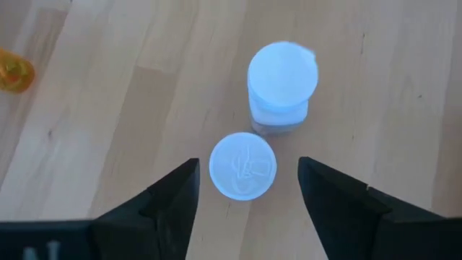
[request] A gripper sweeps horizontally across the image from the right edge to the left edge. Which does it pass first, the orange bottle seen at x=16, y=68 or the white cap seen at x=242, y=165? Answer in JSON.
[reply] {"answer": "the white cap"}
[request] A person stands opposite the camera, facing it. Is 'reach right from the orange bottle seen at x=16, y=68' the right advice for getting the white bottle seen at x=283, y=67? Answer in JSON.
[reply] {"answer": "no"}
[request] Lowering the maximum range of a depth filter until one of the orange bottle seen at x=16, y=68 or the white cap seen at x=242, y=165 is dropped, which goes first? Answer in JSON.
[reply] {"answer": "the orange bottle"}
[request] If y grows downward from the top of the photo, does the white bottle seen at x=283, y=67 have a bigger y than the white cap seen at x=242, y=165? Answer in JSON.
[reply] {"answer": "no"}
